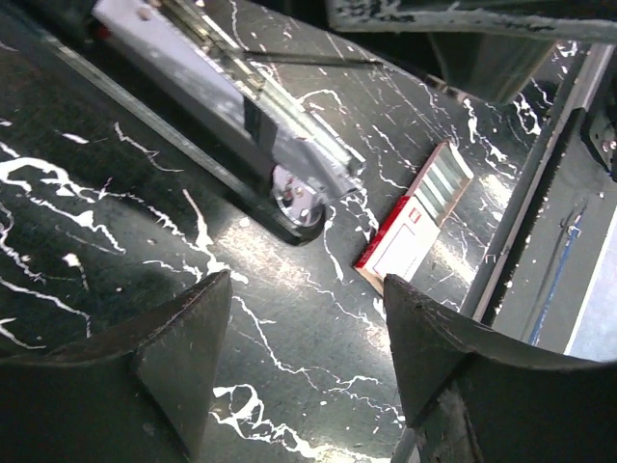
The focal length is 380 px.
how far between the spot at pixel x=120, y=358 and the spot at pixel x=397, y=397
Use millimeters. approx. 261 millimeters
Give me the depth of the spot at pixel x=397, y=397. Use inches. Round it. approx. 11 inches
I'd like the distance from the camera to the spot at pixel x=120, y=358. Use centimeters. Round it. approx. 7 centimeters
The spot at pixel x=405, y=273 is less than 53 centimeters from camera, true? yes
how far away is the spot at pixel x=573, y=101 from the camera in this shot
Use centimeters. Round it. approx. 40 centimeters
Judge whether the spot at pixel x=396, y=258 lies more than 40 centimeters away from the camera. no
